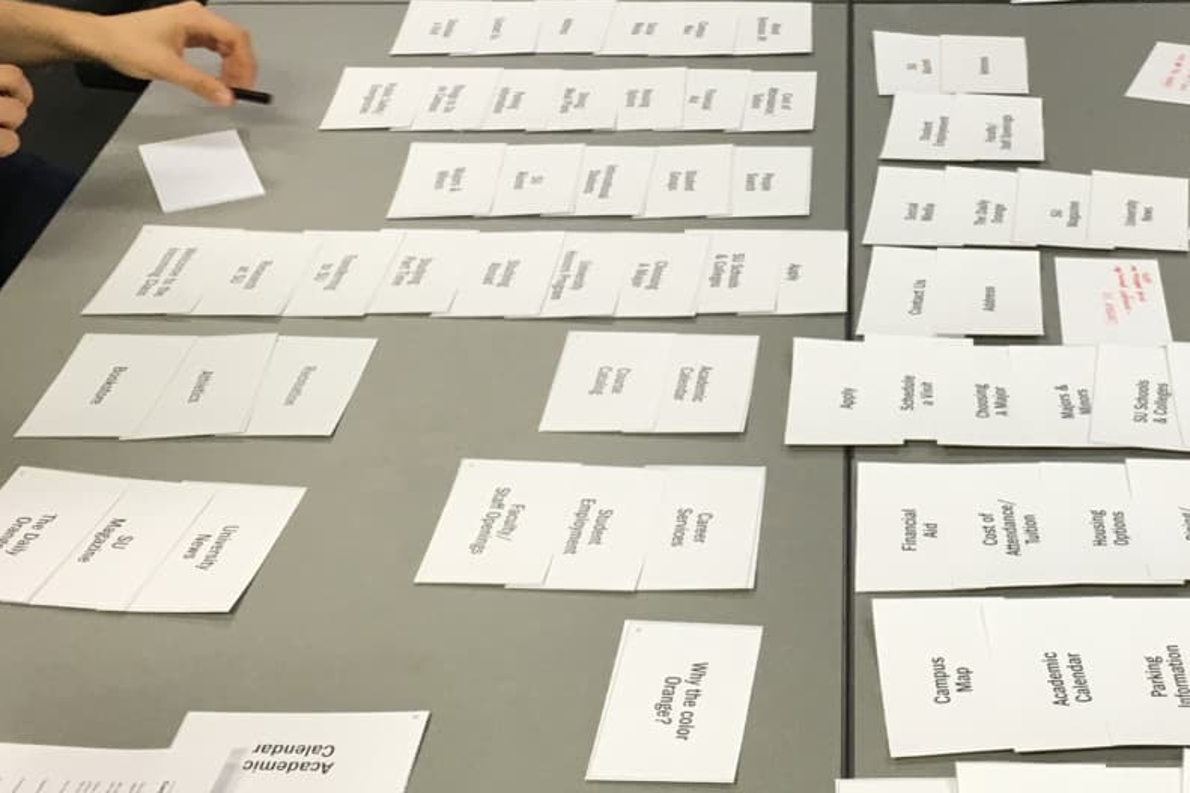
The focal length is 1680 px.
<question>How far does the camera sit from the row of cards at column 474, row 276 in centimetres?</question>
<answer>Roughly 89.0 cm.</answer>
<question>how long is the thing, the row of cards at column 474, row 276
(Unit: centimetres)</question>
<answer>around 39.1 cm</answer>
